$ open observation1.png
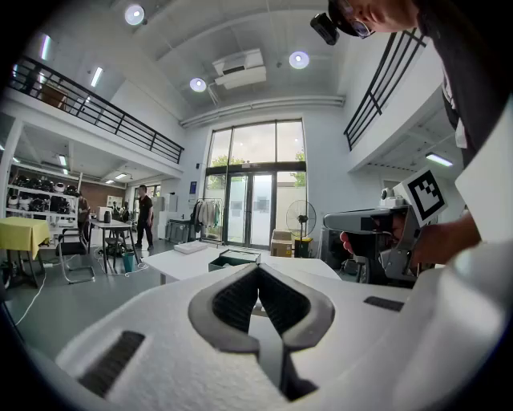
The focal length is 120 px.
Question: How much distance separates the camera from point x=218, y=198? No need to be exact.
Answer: ~4.1 metres

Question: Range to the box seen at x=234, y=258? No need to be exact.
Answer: ~0.7 metres

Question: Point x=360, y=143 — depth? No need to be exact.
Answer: ~2.2 metres

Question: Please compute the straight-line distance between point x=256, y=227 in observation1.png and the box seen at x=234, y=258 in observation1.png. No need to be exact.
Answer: ~3.1 metres

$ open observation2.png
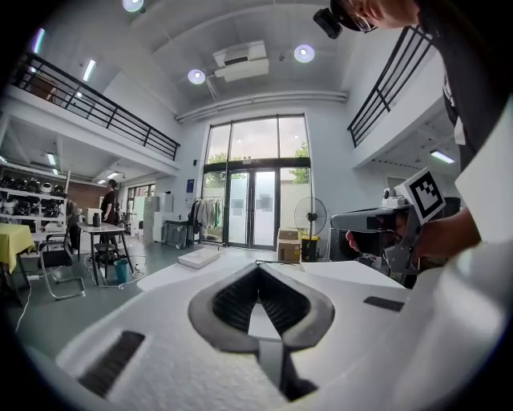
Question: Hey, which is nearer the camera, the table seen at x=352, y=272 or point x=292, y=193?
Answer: the table seen at x=352, y=272

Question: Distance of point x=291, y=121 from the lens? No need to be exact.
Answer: ~3.7 metres

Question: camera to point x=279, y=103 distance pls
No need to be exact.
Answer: ~3.5 metres

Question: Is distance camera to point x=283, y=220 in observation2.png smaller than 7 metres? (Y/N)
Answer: Y

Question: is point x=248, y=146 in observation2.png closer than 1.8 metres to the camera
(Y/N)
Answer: N

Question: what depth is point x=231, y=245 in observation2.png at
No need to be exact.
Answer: ~3.8 metres

